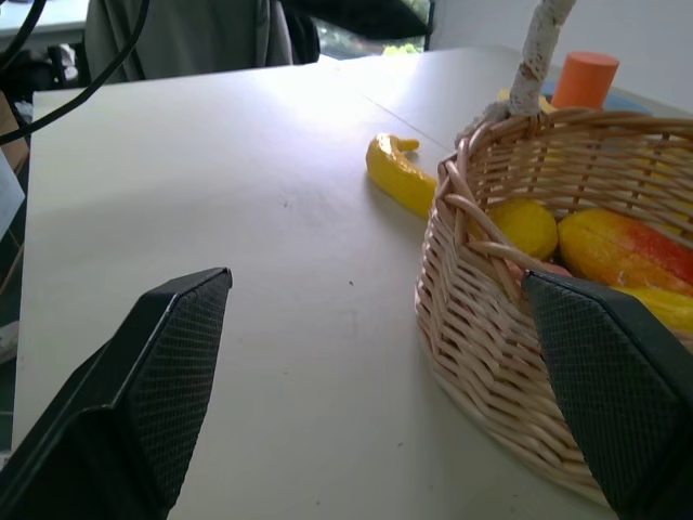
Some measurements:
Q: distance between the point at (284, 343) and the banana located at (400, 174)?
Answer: approximately 17.9 cm
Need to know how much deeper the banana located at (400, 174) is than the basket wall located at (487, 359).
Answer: approximately 16.3 cm
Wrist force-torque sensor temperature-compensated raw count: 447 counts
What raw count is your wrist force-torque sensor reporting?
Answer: 447 counts
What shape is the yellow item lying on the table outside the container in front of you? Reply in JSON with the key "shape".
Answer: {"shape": "curved"}
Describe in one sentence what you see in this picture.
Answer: Two black gripper fingers reach over a white table where a wicker basket holds fruit-like items, with a yellow banana-like item and an orange object beyond it.
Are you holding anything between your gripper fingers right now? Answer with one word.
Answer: No
